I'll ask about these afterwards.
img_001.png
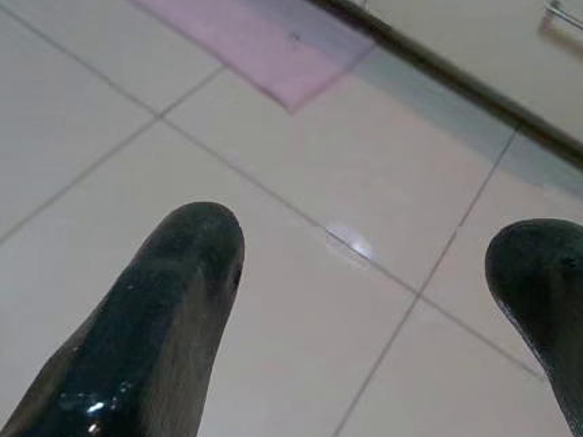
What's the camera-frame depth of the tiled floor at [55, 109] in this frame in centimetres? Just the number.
85.0
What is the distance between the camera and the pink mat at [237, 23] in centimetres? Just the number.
97.8
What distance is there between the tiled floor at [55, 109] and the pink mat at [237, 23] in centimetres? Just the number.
34.3
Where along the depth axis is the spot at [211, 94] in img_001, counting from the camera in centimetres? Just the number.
89.2
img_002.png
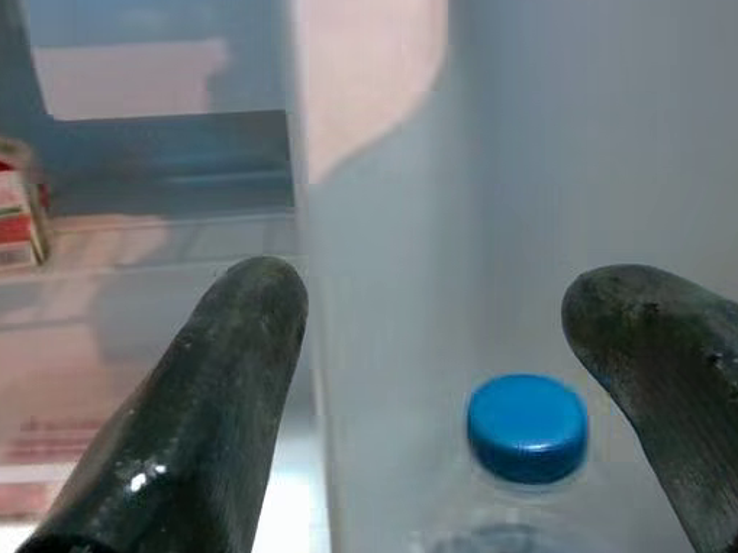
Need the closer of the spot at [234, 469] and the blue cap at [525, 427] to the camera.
spot at [234, 469]
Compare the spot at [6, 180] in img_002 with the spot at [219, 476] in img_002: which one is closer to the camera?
spot at [219, 476] in img_002
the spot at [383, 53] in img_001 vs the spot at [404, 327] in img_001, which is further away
spot at [383, 53] in img_001
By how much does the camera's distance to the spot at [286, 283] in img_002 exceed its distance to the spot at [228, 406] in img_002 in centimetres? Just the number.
2.6
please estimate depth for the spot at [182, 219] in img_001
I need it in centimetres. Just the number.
9.2
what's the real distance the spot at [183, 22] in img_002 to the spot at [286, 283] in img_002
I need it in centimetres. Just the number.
31.8
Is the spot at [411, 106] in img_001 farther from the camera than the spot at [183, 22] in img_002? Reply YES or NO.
YES
